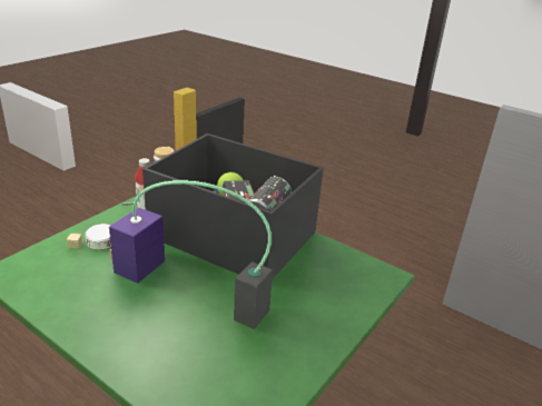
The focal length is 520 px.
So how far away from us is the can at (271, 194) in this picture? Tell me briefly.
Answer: It's 1.30 metres away.
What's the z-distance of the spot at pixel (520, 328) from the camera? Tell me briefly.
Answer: About 2.41 metres.
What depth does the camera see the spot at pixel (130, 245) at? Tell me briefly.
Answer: Around 1.26 metres.
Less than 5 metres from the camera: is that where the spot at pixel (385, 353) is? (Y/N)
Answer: Y
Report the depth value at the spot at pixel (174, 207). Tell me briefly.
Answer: The spot at pixel (174, 207) sits about 1.39 metres away.
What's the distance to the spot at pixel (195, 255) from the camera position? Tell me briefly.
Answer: Maybe 1.43 metres.
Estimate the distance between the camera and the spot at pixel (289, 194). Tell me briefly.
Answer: Its depth is about 1.34 metres.
